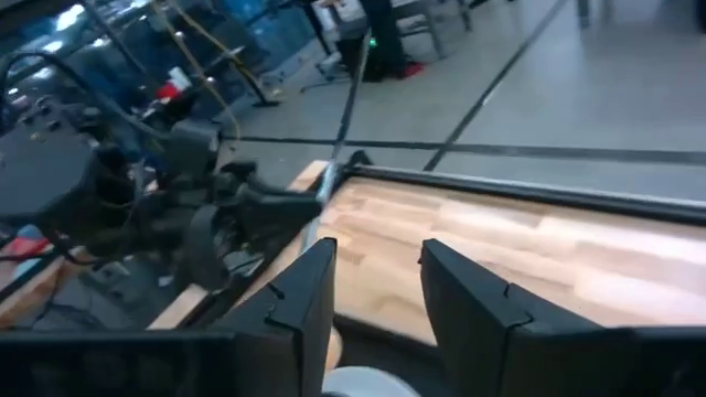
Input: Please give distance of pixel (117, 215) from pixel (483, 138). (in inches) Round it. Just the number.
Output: 87
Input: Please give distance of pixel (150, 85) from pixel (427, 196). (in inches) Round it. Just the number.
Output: 170
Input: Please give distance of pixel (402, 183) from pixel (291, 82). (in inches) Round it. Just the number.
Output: 185
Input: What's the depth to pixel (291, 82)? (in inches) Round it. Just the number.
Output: 199
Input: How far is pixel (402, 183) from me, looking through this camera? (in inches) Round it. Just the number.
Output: 30
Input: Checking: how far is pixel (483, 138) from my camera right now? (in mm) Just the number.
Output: 2203
